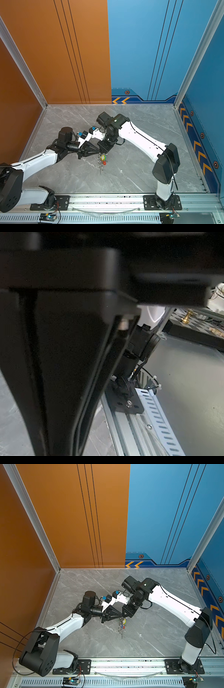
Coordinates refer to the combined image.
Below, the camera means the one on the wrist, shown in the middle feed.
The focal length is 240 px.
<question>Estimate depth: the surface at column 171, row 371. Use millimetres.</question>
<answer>665 millimetres</answer>
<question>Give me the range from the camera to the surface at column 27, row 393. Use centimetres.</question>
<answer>7.7 centimetres</answer>
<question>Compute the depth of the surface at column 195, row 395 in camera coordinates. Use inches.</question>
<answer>24.3 inches</answer>
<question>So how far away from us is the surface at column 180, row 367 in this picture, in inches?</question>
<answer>27.9 inches</answer>
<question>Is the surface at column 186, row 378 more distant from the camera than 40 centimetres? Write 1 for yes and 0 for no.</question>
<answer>1</answer>
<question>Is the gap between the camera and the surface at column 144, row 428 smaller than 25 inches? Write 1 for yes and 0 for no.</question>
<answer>1</answer>
